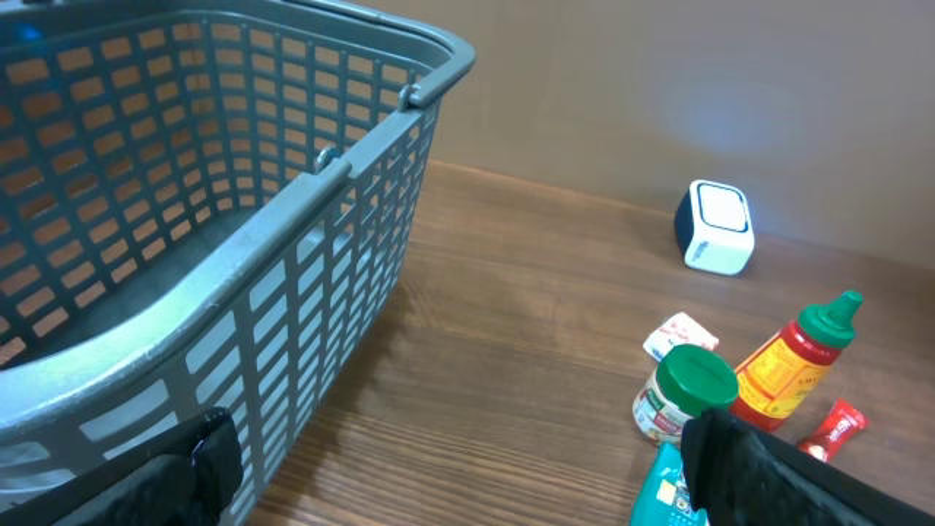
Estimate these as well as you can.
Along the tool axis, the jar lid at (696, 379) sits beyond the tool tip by 26.0 centimetres.
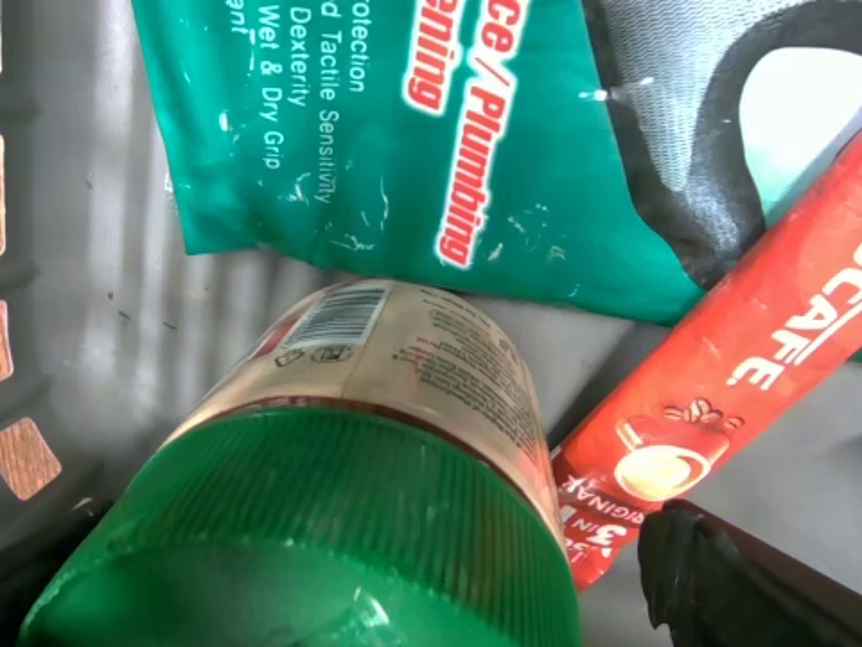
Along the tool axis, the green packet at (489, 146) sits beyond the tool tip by 2.9 centimetres.
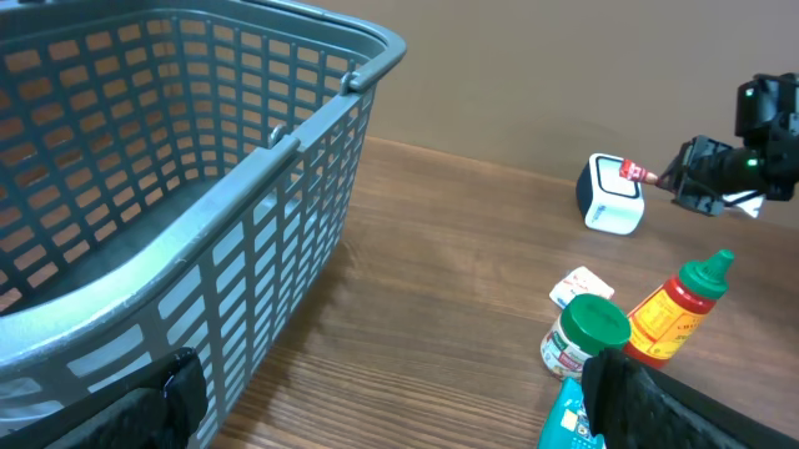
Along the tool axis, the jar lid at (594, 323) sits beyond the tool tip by 26.0 centimetres.
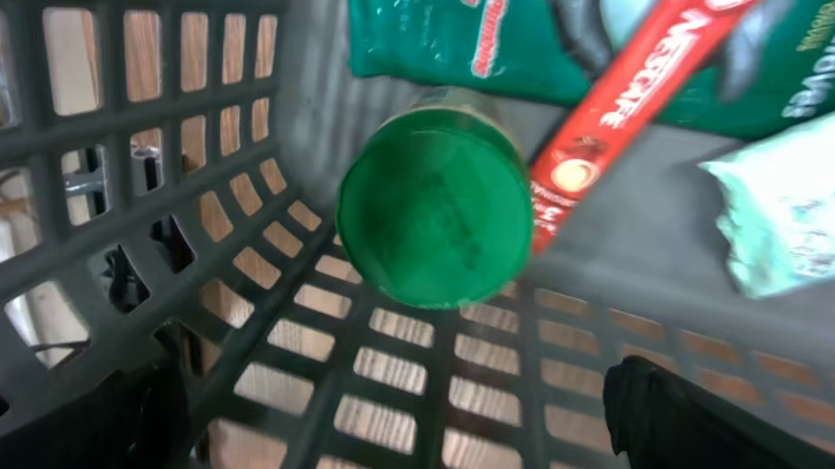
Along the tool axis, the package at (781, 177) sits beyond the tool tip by 9.2 centimetres.
